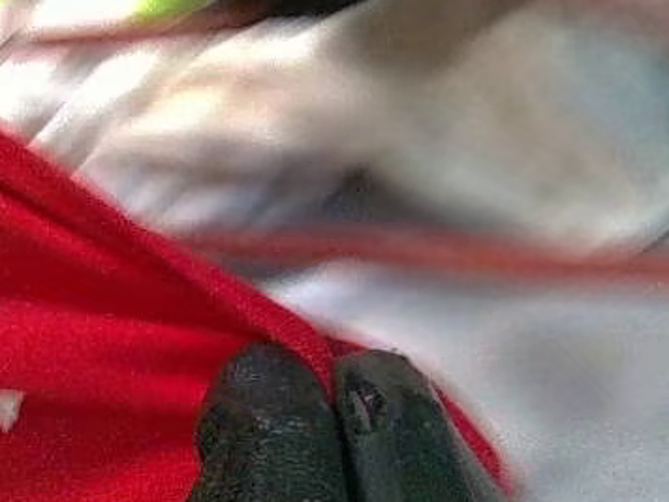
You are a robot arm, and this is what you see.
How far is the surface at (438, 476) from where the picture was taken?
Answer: 6.6 cm
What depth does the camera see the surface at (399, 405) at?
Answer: 7.5 cm
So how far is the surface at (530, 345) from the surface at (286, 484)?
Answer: 16.4 cm
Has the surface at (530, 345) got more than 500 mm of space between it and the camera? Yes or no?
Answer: no
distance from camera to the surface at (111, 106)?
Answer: 27.3 cm
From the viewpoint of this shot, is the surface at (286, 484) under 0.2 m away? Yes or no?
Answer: yes
